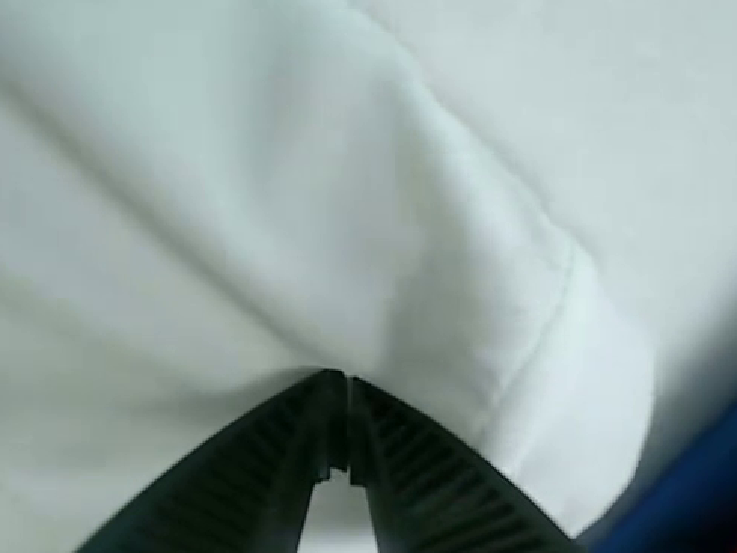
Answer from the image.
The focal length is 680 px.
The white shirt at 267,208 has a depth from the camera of 0.118 m.
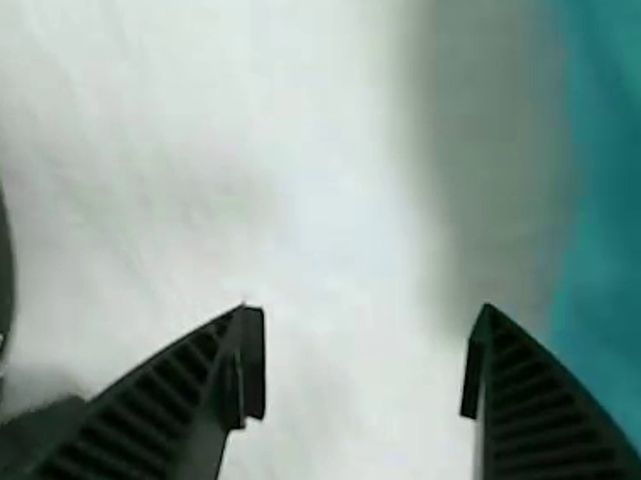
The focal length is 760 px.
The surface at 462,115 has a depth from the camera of 0.169 m.
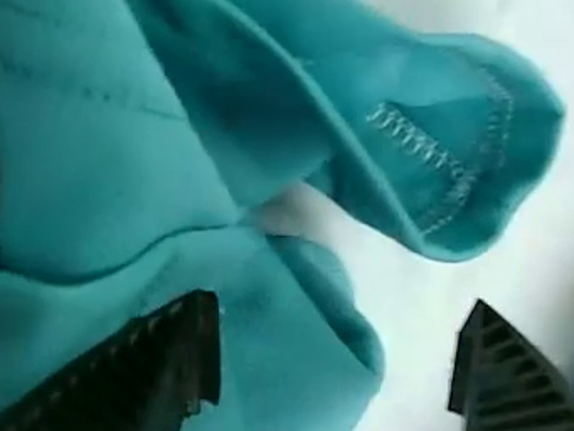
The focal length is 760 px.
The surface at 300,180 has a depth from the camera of 0.165 m.
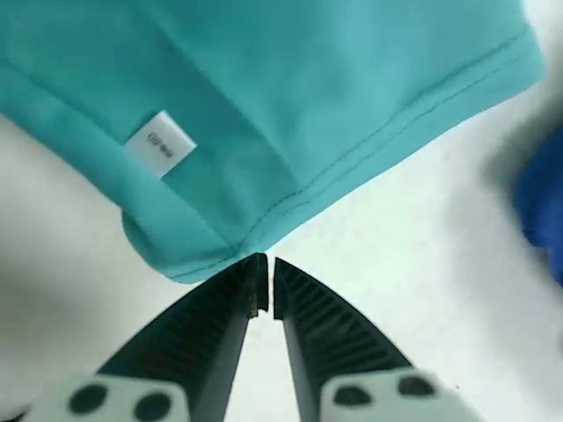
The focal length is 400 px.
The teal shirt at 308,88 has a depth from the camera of 0.139 m.
